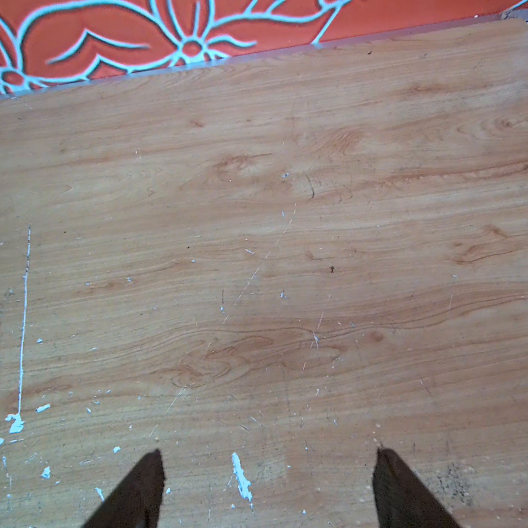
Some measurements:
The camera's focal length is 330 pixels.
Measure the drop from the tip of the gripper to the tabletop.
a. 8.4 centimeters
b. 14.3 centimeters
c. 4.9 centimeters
b
